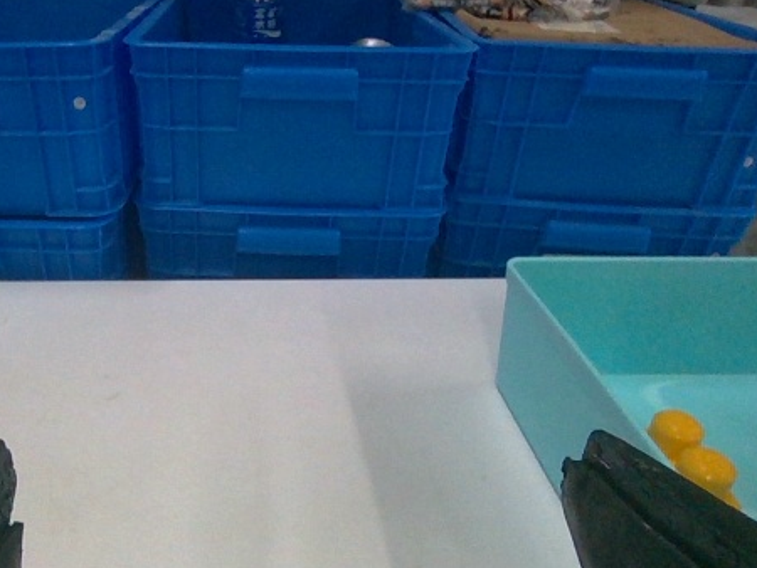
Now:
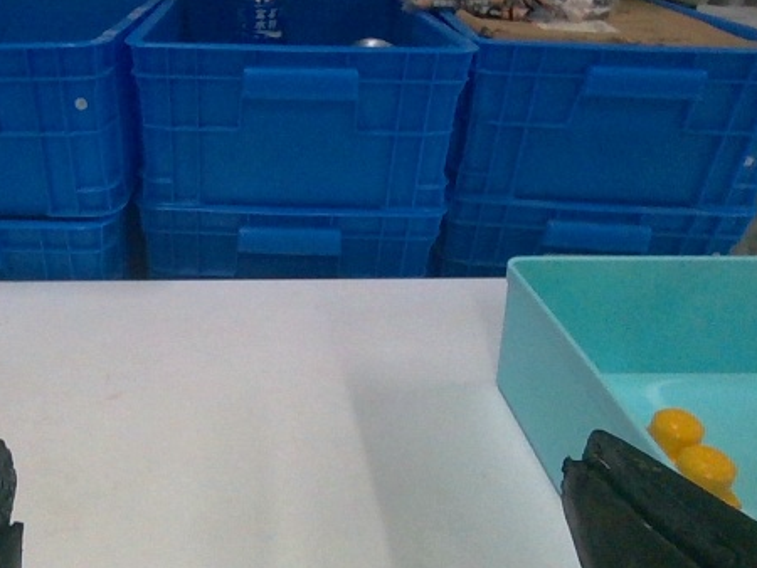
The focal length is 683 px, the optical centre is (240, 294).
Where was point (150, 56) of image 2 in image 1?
[149, 55]
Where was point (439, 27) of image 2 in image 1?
[439, 27]
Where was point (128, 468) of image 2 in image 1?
[127, 469]
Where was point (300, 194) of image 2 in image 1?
[299, 194]
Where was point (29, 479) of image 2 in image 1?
[28, 479]
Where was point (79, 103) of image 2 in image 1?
[78, 102]
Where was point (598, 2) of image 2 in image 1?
[597, 2]
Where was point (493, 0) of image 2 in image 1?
[493, 0]
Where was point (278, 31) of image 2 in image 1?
[277, 30]
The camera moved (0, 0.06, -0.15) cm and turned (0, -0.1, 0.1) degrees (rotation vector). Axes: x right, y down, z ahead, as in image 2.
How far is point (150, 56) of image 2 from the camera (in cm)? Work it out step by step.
Same point in image 1: (149, 55)
Lens distortion: small
Corrected for the turn = (149, 55) rotated by (0, 0.1, -0.1) degrees = (150, 55)
Shift in y = 55 - 56 = -1 px, too small to triangulate
Estimated depth ≈ 60.3 cm
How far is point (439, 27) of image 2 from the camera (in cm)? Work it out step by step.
Same point in image 1: (439, 27)
Lens distortion: small
Corrected for the turn = (439, 27) rotated by (0, 0.1, -0.1) degrees = (440, 27)
Shift in x = 440 - 439 = 1 px, too small to triangulate
Estimated depth ≈ 69.8 cm
